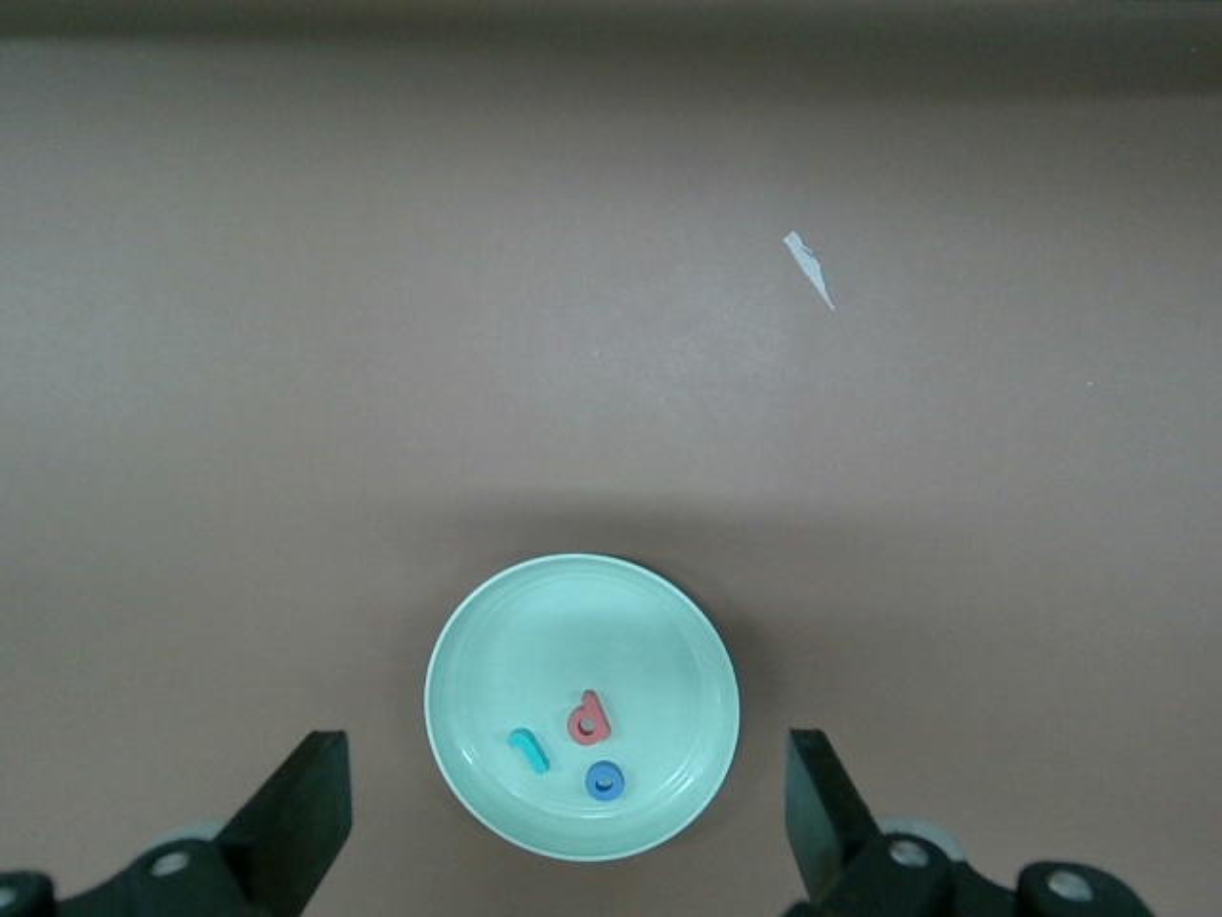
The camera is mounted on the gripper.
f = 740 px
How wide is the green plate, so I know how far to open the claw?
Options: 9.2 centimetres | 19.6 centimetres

19.6 centimetres

